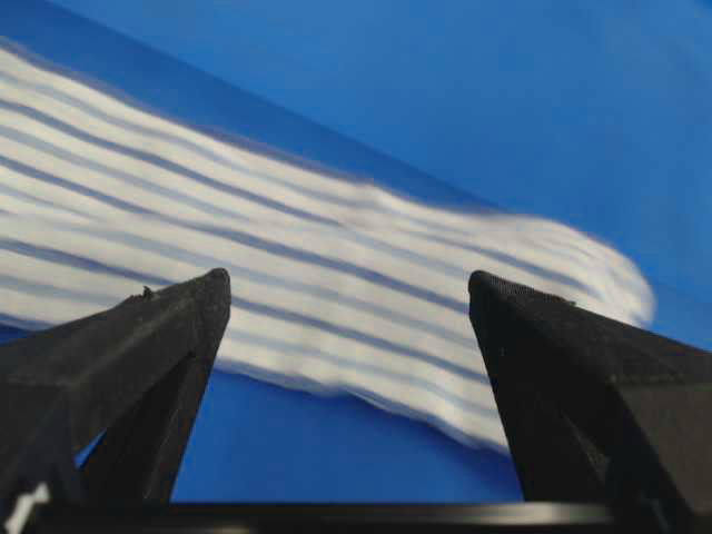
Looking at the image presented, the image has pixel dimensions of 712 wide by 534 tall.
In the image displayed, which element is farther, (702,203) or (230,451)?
(702,203)

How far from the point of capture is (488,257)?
1.122 feet

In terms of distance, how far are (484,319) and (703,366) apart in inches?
2.32

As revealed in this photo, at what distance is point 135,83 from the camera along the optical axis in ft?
1.108

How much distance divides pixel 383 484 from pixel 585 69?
0.952ft

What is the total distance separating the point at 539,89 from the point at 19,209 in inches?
11.29

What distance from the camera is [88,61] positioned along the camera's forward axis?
33.7cm

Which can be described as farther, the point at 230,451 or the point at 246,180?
the point at 246,180

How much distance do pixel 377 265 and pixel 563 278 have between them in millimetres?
96

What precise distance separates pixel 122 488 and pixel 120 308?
0.104 ft

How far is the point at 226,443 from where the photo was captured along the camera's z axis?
0.872ft

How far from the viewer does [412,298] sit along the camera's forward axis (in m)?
0.319

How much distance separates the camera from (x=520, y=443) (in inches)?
5.20

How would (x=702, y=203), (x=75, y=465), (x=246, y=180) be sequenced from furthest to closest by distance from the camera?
(x=702, y=203) → (x=246, y=180) → (x=75, y=465)

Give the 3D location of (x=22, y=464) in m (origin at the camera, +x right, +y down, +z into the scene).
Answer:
(-0.041, 0.026, 0.090)

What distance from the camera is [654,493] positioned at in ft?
0.283

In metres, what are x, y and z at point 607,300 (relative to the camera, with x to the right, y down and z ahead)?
(0.130, 0.019, 0.348)

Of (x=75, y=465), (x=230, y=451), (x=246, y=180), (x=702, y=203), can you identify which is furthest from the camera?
(x=702, y=203)

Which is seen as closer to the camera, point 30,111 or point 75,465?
point 75,465

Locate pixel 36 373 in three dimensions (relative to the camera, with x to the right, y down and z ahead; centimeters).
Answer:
(-4.2, 1.5, 9.7)

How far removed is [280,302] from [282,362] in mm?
27

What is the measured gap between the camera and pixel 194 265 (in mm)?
298

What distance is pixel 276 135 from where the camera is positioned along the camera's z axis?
1.130 ft
